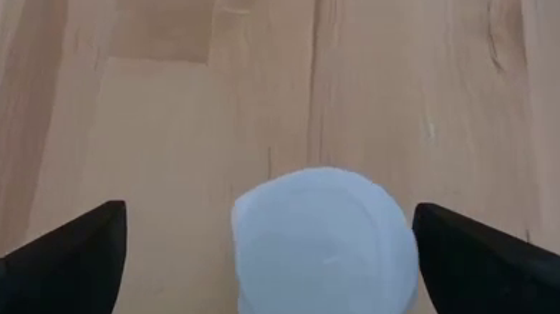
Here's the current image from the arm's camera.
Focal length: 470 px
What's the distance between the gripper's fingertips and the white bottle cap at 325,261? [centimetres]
1.6 centimetres

